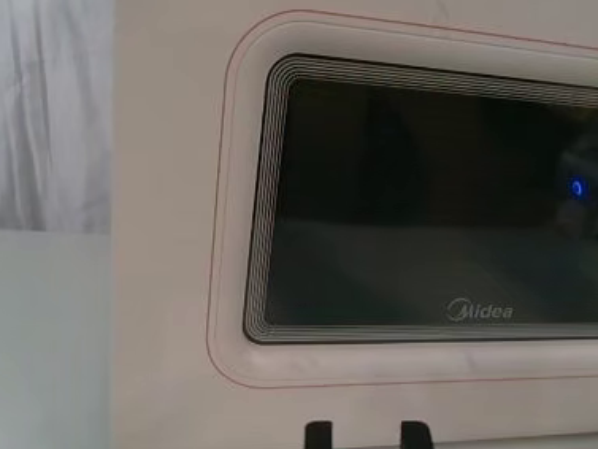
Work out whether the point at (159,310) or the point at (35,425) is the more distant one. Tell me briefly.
Farther: the point at (35,425)
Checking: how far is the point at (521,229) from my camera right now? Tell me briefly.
Depth: 28.8 centimetres.
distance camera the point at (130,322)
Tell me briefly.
About 26.1 centimetres from the camera.
